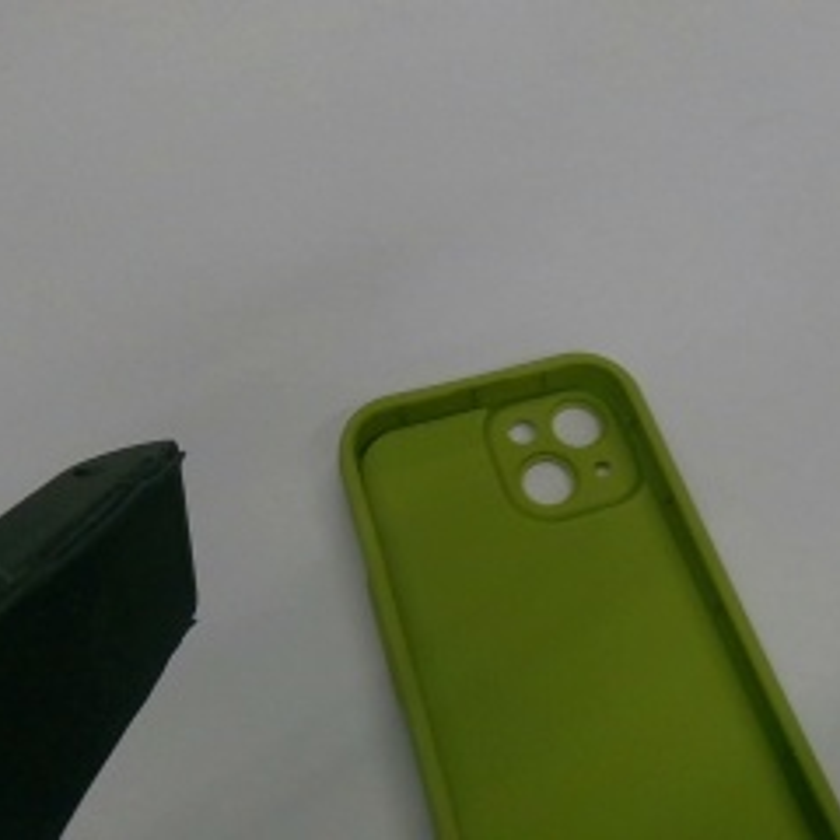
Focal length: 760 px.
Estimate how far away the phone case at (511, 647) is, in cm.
16.9
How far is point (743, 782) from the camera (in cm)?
15.7
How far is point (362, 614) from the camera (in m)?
0.17
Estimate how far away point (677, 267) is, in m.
0.23
